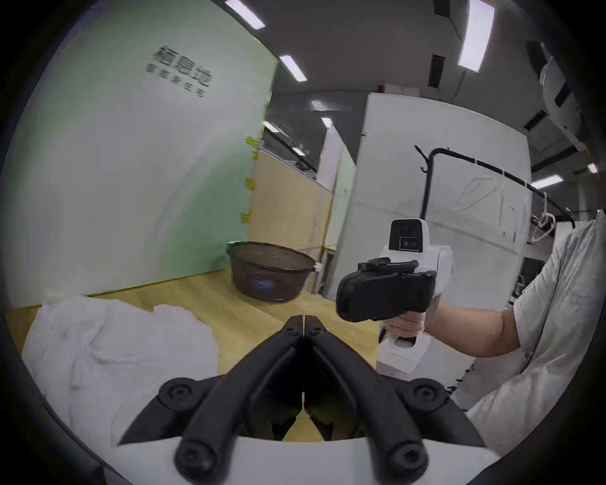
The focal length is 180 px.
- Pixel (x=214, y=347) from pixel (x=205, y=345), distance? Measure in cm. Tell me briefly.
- Straight-line distance, pixel (x=214, y=347) to pixel (x=205, y=345): 2.0 centimetres.
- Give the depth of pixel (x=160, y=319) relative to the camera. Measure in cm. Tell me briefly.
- The range from the camera to pixel (x=160, y=319) is 33.1 centimetres.
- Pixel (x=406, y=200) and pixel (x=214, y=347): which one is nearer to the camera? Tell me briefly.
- Between pixel (x=406, y=200) and pixel (x=214, y=347), the lens is nearest to pixel (x=214, y=347).
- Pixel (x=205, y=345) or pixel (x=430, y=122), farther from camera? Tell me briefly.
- Comparing pixel (x=205, y=345) with pixel (x=430, y=122), the object at greater depth is pixel (x=430, y=122).
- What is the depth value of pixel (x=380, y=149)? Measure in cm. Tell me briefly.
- Pixel (x=380, y=149) lies at roughly 86.0 centimetres from the camera.
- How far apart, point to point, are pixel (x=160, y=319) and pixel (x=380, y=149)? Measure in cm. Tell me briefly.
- The distance of pixel (x=160, y=319) from pixel (x=380, y=149) is about 119.1 centimetres.
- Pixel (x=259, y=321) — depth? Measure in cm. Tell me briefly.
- In camera coordinates, pixel (x=259, y=321) has a depth of 47.6 centimetres.
